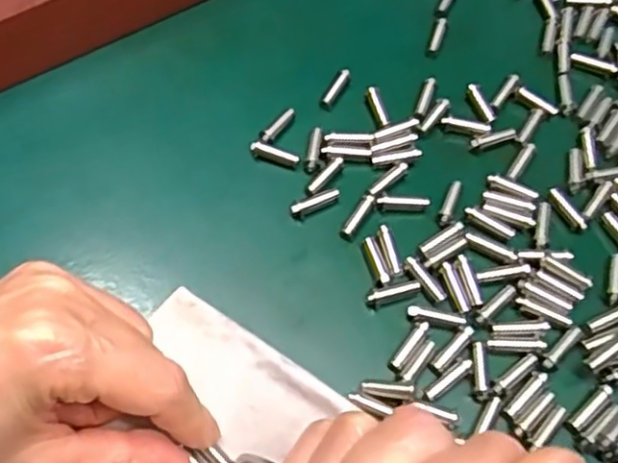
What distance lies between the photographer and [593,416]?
246 millimetres

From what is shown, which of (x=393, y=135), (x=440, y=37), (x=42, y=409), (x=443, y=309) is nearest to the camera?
(x=42, y=409)

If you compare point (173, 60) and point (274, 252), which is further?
point (173, 60)

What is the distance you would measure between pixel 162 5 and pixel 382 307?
0.590ft

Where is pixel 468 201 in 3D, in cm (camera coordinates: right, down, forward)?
(6.5, -1.2, 28.7)

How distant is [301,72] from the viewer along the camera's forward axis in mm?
319

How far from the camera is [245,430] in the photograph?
0.794 feet

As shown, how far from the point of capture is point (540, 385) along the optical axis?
0.251 metres

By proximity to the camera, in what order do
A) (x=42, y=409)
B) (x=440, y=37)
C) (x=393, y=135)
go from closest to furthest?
(x=42, y=409), (x=393, y=135), (x=440, y=37)

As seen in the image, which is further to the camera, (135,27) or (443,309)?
(135,27)

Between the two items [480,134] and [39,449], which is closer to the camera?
[39,449]

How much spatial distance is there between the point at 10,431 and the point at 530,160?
0.739ft

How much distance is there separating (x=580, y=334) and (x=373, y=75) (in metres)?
0.144

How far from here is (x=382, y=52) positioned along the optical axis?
0.329m

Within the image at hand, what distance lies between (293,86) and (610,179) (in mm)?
141

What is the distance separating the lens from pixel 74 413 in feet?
0.699

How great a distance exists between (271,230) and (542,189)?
11.4cm

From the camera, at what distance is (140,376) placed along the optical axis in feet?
0.631

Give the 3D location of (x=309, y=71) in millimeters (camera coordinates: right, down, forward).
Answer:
(0, -74, 318)

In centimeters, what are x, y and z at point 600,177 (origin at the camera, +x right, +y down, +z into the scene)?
(12.1, -2.3, 29.6)

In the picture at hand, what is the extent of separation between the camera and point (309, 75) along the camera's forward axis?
31.7 centimetres

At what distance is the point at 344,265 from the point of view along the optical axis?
277 mm

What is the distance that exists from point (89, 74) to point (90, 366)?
0.584ft
